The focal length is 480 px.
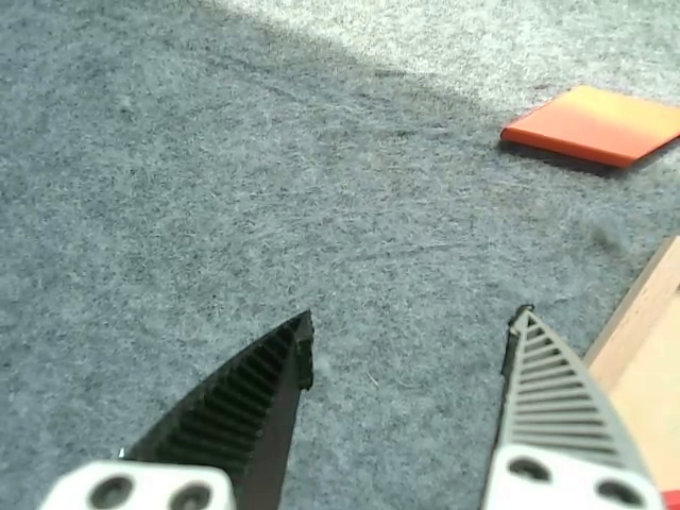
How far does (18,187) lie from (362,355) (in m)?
0.148

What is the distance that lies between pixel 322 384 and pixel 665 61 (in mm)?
186

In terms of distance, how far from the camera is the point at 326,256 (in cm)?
17.9

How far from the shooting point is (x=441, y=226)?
0.180m

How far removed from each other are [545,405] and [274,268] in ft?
0.371

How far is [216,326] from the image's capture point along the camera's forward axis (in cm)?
17.5

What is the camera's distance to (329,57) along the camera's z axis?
196 mm

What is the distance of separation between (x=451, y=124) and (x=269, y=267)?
0.295 feet

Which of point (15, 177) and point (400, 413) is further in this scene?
point (15, 177)

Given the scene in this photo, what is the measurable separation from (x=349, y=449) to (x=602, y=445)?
10.5 centimetres

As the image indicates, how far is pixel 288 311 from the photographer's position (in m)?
0.175

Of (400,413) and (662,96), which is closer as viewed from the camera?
(400,413)

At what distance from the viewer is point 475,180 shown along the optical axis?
18.4cm

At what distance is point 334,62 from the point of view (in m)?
0.196

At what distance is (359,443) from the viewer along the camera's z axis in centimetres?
16.6

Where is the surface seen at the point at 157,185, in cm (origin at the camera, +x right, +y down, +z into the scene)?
(-7.0, -2.7, 18.7)

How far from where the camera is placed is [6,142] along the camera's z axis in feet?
0.629

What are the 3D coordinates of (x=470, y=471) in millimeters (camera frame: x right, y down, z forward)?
(44, 73, 163)

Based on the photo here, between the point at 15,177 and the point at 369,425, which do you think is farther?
the point at 15,177

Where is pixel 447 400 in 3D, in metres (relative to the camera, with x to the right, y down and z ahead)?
(0.038, 0.050, 0.168)

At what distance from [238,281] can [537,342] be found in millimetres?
109
